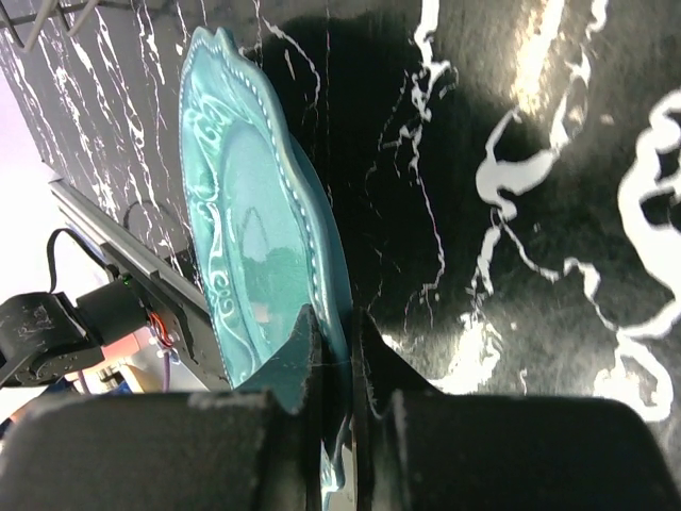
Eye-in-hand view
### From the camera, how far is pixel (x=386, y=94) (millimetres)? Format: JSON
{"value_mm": 144}

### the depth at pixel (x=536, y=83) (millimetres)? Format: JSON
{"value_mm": 109}

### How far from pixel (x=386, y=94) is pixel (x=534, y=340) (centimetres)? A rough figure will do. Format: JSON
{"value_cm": 10}

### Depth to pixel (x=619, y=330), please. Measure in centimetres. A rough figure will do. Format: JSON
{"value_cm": 12}

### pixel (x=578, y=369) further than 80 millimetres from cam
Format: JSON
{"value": true}

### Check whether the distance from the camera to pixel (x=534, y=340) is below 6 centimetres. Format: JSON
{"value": false}

